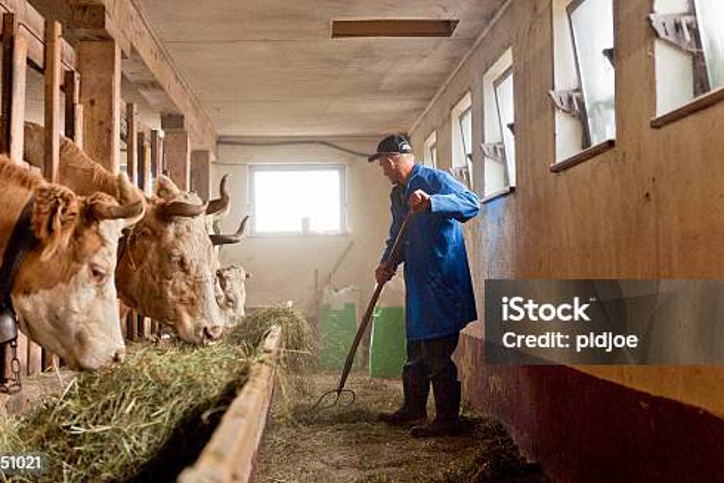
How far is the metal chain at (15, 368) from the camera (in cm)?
354.3
